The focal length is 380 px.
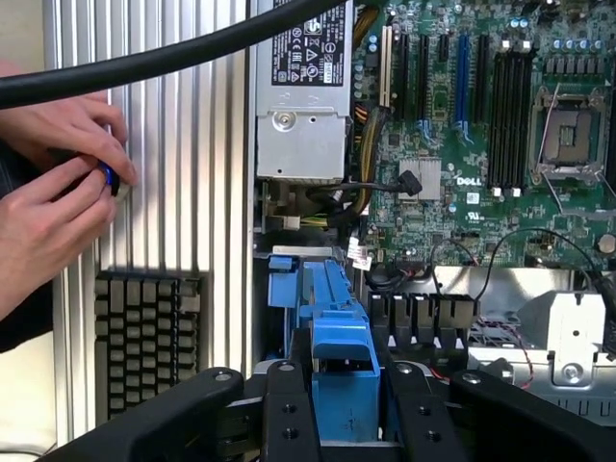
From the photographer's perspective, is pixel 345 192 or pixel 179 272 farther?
pixel 179 272

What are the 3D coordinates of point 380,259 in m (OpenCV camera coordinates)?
(0.081, 0.027, 0.423)

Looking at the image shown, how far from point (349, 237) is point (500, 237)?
0.179 meters

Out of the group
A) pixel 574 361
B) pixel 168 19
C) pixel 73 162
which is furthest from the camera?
pixel 168 19

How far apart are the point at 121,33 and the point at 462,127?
39.8cm

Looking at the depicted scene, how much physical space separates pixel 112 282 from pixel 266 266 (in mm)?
223

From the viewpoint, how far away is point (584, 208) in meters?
0.409

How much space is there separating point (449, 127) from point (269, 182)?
0.224 m

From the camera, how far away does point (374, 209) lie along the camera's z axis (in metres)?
0.420

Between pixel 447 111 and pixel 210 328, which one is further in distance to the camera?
pixel 210 328

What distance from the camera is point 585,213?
357 mm

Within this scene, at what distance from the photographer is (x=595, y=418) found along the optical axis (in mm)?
345

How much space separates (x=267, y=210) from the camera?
305 millimetres

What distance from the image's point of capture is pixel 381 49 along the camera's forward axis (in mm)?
391

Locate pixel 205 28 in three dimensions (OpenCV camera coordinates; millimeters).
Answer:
(-117, -236, 429)

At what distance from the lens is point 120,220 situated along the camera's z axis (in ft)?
1.499

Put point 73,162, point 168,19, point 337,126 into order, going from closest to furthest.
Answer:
point 337,126
point 73,162
point 168,19

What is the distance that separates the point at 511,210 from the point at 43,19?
22.75 inches

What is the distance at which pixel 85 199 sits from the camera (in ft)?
1.234

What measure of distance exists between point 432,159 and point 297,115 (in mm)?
195

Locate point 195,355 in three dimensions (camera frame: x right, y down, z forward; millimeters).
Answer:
(-131, 141, 441)

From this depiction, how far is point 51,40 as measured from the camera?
438 mm
